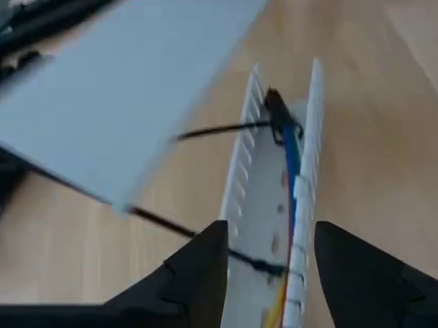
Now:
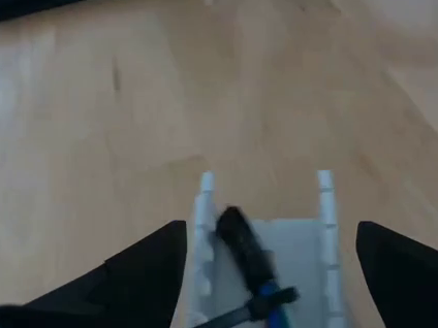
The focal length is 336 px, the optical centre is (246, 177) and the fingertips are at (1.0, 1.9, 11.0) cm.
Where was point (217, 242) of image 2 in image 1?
[262, 108]
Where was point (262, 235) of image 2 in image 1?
[288, 103]
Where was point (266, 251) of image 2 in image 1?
[288, 110]
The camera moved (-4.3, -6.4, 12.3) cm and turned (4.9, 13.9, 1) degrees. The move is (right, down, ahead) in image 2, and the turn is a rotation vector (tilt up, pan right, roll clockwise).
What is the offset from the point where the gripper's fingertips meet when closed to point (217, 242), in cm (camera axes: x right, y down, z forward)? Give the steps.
Same point in image 1: (262, 108)
Lens distortion: small
Corrected for the turn = (262, 108) rotated by (-4.9, -13.9, -1) degrees = (179, 137)
Shift in y = 137 − 242 = -105 px
Pixels from centre = 137 − 177 = -40 px
Depth = (focal length × move down − pixels from centre × move ahead) / shift = (336 × (-6.4) − (-40) × 12.3) / (-105) = (-2150.4 − (-492)) / (-105) = -1658.4 / (-105) = 15.8 cm
Right of the camera = (x − centre x) × depth / focal length = (217 − 246) × 15.8 / 336 = -1.4 cm
Down from the camera = (y − centre y) × depth / focal length = (242 − 177) × 15.8 / 336 = 3.1 cm
From the fingertips = (right, down, depth) − fingertips = (-1.4, 3.1, 15.8) − (1.0, 1.9, 11.0) = (-2.4, 1.2, 4.8) cm
Between the fingers? no
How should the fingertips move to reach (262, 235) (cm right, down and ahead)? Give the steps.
Same point in image 1: (288, 103)
Lens distortion: small
Corrected for the turn = (288, 103) rotated by (-4.9, -13.9, -1) degrees = (205, 133)
Shift in y = 133 − 235 = -102 px
Pixels from centre = 133 − 177 = -44 px
Depth = (focal length × move down − pixels from centre × move ahead) / shift = (336 × (-6.4) − (-44) × 12.3) / (-102) = (-2150.4 − (-541.2)) / (-102) = -1609.2 / (-102) = 15.8 cm
Right of the camera = (x − centre x) × depth / focal length = (262 − 246) × 15.8 / 336 = 0.8 cm
Down from the camera = (y − centre y) × depth / focal length = (235 − 177) × 15.8 / 336 = 2.7 cm
From the fingertips = (right, down, depth) − fingertips = (0.8, 2.7, 15.8) − (1.0, 1.9, 11.0) = (-0.2, 0.8, 4.8) cm
Between the fingers? no
